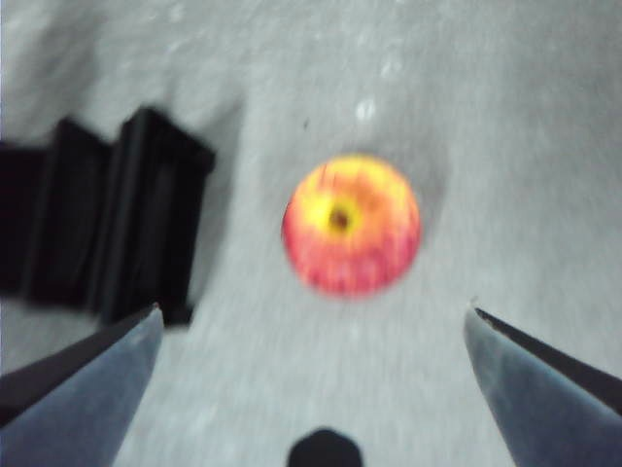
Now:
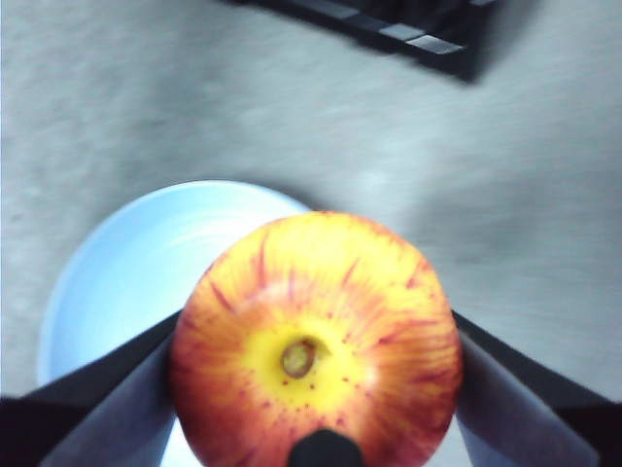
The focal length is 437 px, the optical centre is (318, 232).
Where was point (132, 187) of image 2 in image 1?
out of view
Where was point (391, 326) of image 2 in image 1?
moved
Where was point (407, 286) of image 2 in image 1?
moved
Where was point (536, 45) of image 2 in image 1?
[227, 272]
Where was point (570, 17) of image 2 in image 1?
[247, 238]
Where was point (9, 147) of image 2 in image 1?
out of view
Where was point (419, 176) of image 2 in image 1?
[166, 422]
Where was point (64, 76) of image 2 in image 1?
out of view
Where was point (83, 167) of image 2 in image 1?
out of view
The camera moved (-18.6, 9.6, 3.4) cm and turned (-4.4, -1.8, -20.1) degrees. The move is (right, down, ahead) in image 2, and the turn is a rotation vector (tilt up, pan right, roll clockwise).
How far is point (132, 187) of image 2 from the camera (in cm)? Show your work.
Match in image 1: out of view, so can't triangulate
Estimated depth ≈ 30.5 cm
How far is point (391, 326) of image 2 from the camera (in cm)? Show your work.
Match in image 1: it moved, so can't triangulate
Estimated depth ≈ 9.1 cm
